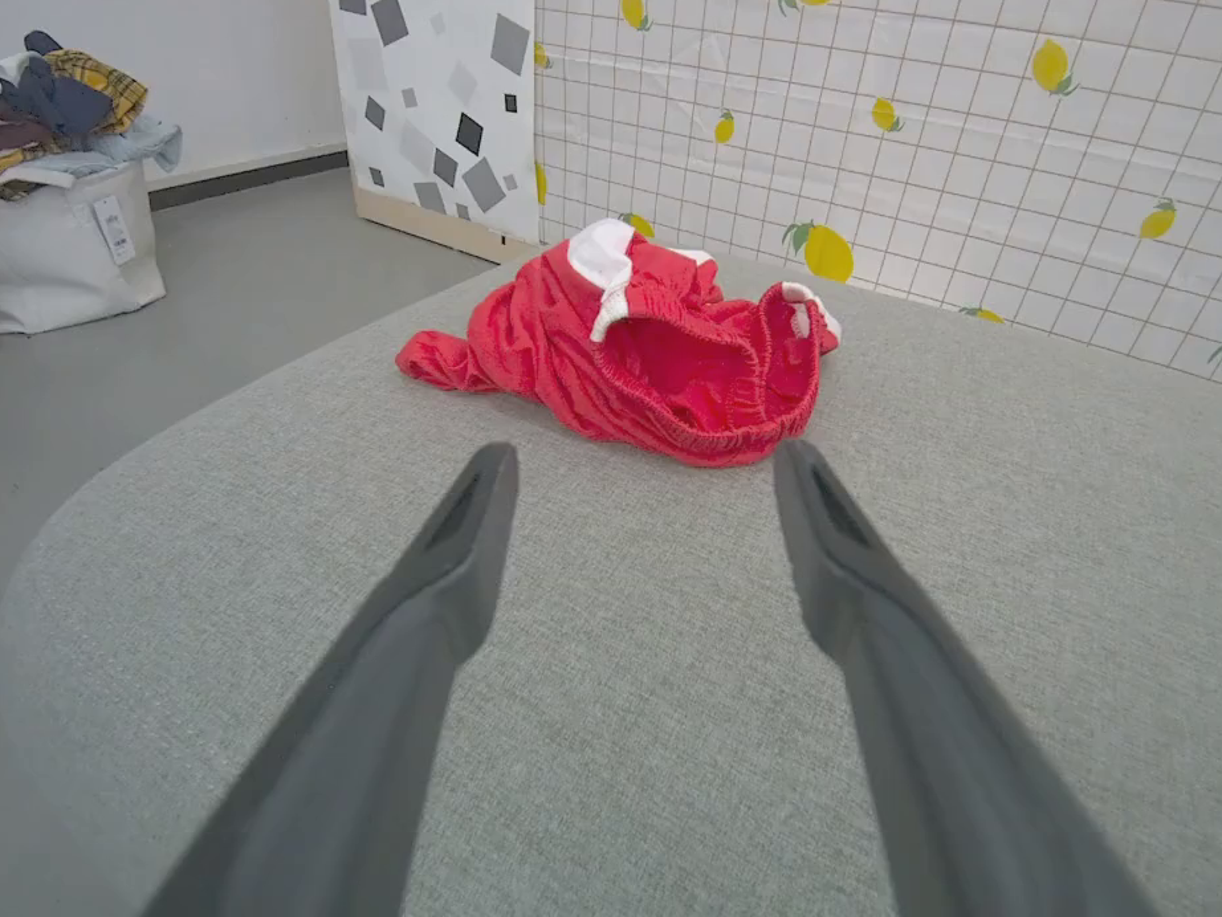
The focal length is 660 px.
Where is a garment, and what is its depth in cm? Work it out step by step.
Location: (667, 369)
Endpoints: (493, 292), (814, 401)
Apparent size = √((814 - 493)² + (401 - 292)²) = 339 px
True size ≈ 15.6 cm
Distance from the camera = focal length · true size / apparent size = 660 · 15.6 / 339 = 30.4 cm
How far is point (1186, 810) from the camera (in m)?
0.18
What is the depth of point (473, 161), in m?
1.19
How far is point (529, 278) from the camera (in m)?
0.30
